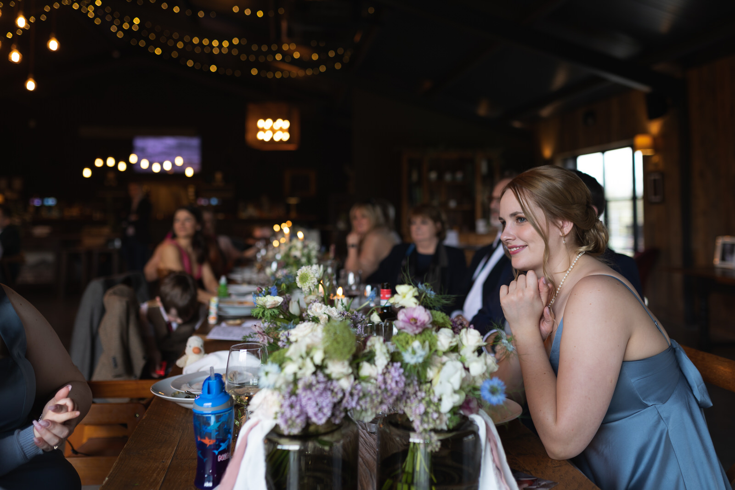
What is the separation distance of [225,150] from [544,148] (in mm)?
9012

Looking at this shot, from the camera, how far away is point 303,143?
15039 mm

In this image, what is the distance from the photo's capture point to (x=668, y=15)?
530 cm

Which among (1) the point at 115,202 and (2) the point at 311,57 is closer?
(2) the point at 311,57

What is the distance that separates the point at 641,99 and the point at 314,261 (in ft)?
17.9

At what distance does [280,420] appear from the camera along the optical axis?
2.51 feet

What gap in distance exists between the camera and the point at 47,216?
41.0 ft

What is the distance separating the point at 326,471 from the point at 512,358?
862 mm

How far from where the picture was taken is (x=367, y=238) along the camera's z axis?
4.79 m

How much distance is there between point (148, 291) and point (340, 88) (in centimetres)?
926

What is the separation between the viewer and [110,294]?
2508 millimetres

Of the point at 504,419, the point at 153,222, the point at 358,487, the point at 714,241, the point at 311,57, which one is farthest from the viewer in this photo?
the point at 153,222

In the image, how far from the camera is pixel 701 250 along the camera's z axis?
6.03 meters

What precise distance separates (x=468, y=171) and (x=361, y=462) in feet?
29.0

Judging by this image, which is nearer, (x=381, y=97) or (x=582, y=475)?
(x=582, y=475)

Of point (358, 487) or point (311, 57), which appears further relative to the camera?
point (311, 57)

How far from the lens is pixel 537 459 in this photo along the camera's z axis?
1119 millimetres

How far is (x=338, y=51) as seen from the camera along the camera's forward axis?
28.4 ft

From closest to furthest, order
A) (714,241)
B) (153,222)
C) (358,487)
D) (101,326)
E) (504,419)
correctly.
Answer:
(358,487), (504,419), (101,326), (714,241), (153,222)

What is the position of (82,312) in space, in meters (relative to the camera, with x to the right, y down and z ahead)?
(-1.41, 0.33, 2.60)

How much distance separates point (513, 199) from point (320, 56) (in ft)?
28.3

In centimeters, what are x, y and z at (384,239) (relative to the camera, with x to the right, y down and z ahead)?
(15, -5, 477)

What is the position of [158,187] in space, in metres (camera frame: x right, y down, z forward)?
(-5.91, -1.63, 14.81)
